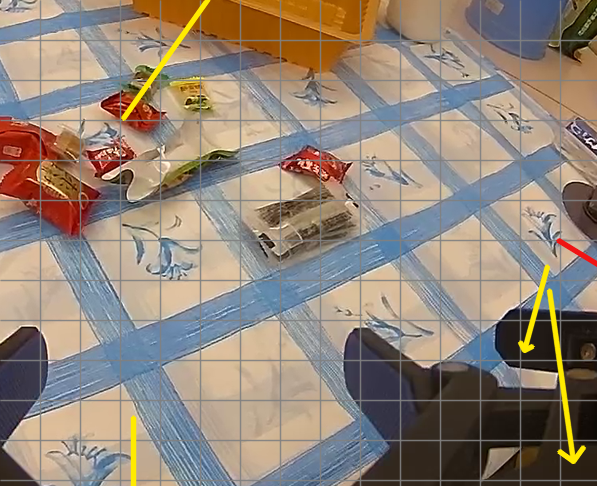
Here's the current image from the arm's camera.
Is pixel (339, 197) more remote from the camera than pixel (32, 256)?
Yes.

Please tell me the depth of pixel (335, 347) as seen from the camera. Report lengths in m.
Approx. 0.391 m.

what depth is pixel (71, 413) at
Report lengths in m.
Approx. 0.310 m.

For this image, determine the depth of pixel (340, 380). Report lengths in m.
Approx. 0.377 m.

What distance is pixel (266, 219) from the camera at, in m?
Approx. 0.422 m.

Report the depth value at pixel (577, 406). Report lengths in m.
Approx. 0.085 m.

